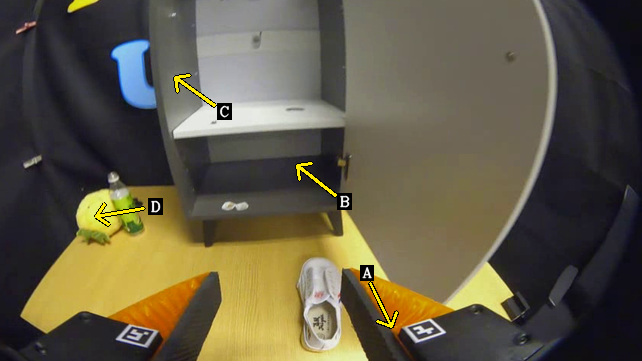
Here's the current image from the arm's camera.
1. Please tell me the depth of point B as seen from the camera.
75.2 centimetres.
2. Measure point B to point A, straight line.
68.6 centimetres.
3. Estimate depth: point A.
8.5 centimetres.
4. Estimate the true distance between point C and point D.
47.2 centimetres.
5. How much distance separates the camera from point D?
46.2 centimetres.
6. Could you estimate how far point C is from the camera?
39.7 centimetres.
